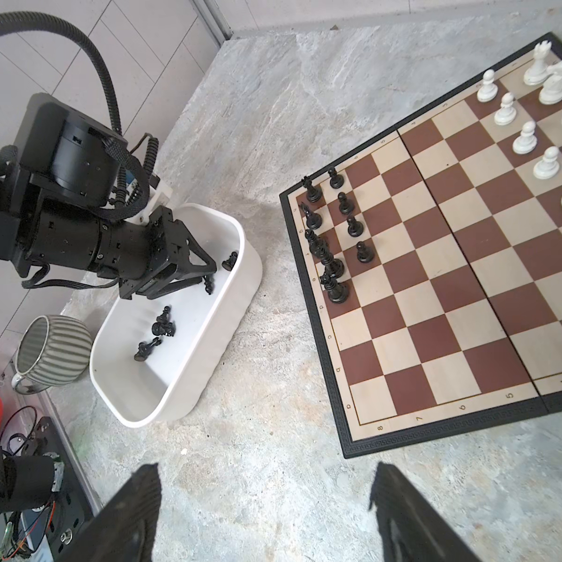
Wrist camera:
Question: How far to go forward till I'm level with the board seen at column 491, row 324 (centimetres)? Number only.
Answer: 14.8

Question: How far to go forward till I'm level with the black pawn seen at column 354, row 227 (centimetres)? Number only.
Answer: 25.9

Question: How far to go forward till I'm level with the white tub seen at column 148, row 391 (centimetres)? Number only.
Answer: 26.4

